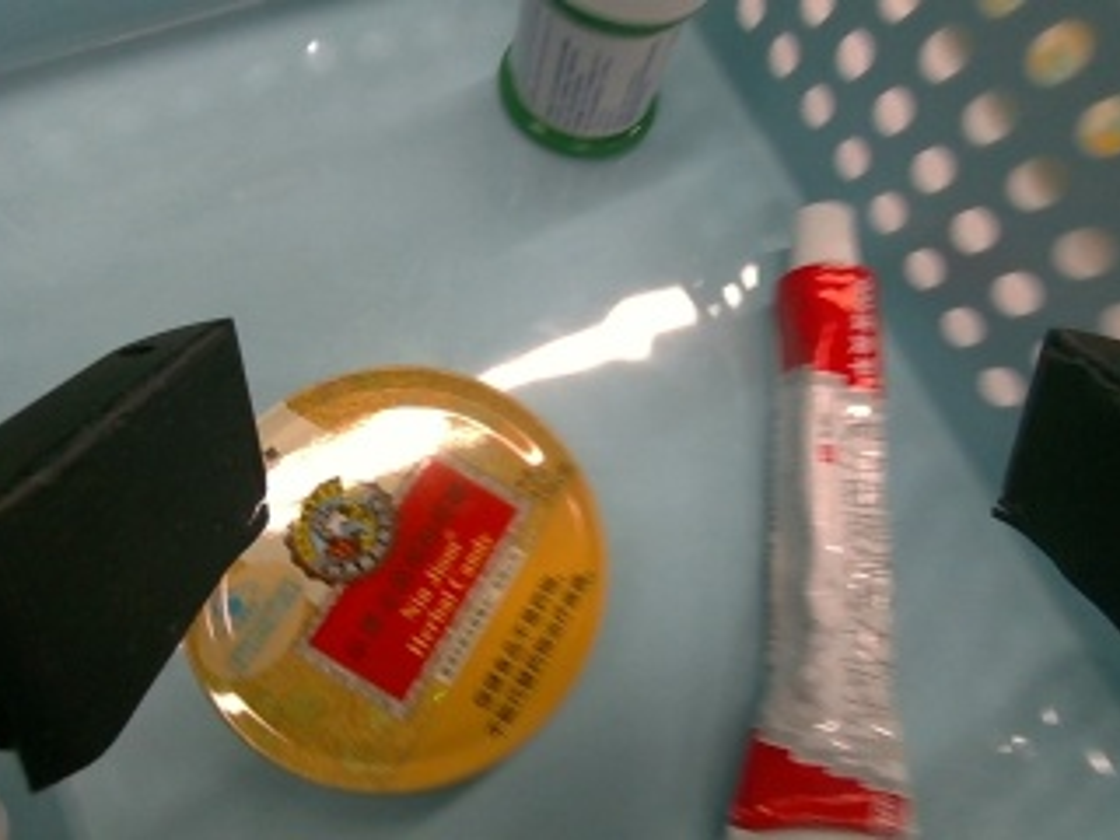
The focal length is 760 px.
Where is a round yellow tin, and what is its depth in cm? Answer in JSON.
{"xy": [393, 635], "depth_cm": 12.4}
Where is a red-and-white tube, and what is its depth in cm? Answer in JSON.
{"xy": [820, 792], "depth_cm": 13.6}
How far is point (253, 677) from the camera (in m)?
0.120
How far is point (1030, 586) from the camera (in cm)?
16.9
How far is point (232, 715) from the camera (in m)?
0.118
